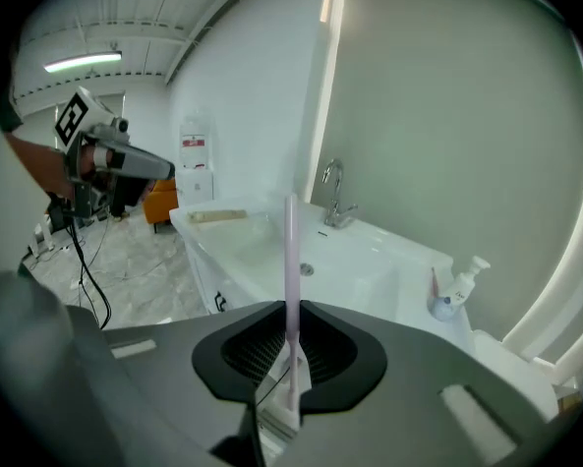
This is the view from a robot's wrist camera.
Depth reading at the dark handle at (220, 301)? approx. 47.4cm
Say the depth of pixel (318, 204). approx. 83.9cm
What's the camera's distance to the stick at (291, 248)? approx. 11.7cm
Who is nearer to the camera, pixel (189, 277) or pixel (309, 101)? pixel (309, 101)
Distance from the dark handle at (220, 301) to pixel (243, 292)? approx. 28.2cm
